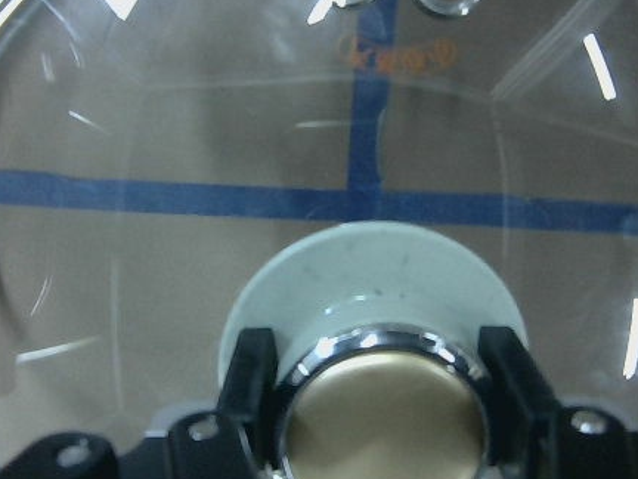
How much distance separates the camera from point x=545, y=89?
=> Maybe 187 millimeters.
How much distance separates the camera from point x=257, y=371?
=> Maybe 134 millimeters.
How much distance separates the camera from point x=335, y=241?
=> Maybe 149 millimeters.
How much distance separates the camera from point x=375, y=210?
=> Maybe 202 millimeters.
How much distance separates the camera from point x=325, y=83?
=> Maybe 187 millimeters.
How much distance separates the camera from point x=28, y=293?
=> Maybe 214 millimeters.
